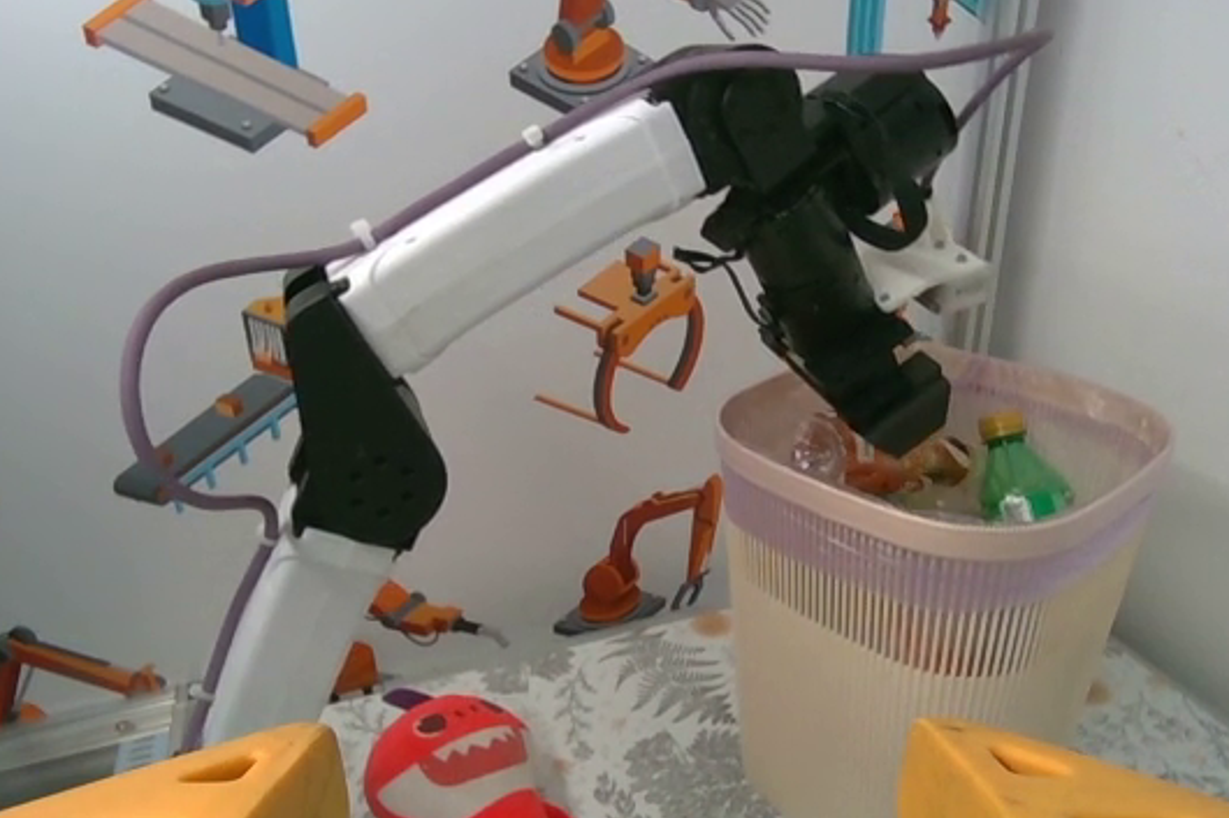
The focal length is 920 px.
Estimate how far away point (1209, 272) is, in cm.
75.5
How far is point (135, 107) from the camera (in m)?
0.650
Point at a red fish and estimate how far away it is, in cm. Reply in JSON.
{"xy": [453, 789], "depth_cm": 60.4}
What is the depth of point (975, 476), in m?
0.648
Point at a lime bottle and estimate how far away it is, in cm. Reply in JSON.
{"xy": [1023, 492], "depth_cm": 63.2}
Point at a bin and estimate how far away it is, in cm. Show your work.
Pixel: (880, 615)
Edges: (728, 548), (1096, 671)
Span in pixels = sqrt((1096 - 728)^2 + (671 - 548)^2) = 388 px
Physical span ≈ 23.5 cm
Depth = focal length * physical span / span in pixels = 920 * 23.5 / 388 = 55.7 cm
